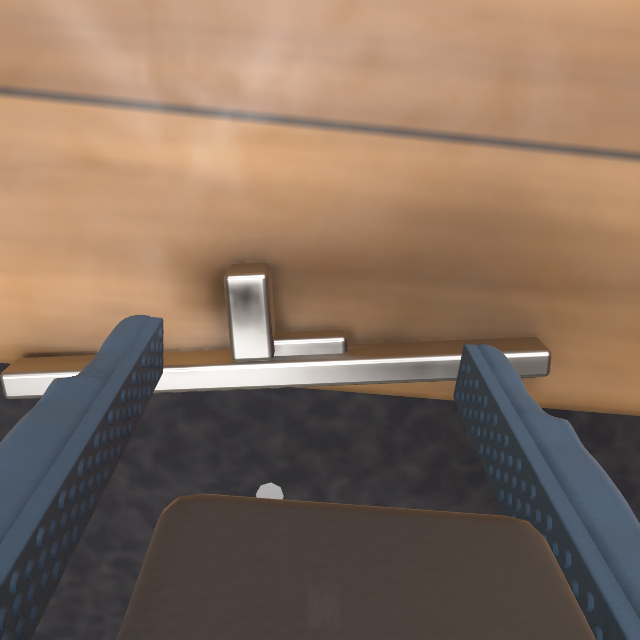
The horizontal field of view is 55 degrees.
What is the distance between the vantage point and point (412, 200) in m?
0.192

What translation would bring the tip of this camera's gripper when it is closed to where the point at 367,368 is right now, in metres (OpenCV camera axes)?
(0.017, 0.005, 0.030)

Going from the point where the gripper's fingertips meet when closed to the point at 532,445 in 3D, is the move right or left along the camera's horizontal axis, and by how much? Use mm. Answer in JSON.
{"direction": "right", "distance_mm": 44}

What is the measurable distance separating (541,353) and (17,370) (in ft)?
0.558

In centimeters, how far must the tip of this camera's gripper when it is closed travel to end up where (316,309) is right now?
4.0

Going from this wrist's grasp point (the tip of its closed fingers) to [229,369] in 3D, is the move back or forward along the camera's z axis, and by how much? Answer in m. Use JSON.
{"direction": "forward", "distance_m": 0.030}

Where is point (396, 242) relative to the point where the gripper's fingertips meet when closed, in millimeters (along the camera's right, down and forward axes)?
(27, -35, 29)

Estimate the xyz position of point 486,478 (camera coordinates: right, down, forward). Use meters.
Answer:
(0.306, 0.291, 1.125)

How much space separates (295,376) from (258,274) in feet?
0.118

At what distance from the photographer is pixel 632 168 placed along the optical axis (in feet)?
0.620

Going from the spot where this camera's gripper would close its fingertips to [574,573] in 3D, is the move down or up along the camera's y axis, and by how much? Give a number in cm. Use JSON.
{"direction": "down", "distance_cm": 2.9}

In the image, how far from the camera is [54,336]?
208 millimetres

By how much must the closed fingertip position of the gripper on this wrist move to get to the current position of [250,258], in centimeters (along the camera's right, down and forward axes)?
(-2.0, -3.0, 3.0)

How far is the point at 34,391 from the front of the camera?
7.87 inches

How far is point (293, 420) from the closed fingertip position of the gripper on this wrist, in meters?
0.923

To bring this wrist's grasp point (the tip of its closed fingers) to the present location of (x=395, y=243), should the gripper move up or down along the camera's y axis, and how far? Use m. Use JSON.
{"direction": "up", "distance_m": 0.035}

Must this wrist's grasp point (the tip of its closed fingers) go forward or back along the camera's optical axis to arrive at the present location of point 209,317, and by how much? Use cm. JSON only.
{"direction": "forward", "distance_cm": 3.8}

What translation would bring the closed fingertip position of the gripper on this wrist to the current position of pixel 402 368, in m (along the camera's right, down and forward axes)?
(0.029, 0.005, 0.030)

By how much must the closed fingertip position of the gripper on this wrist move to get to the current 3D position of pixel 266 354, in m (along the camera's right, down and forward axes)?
(-0.015, 0.001, 0.028)

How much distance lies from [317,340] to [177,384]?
48 millimetres
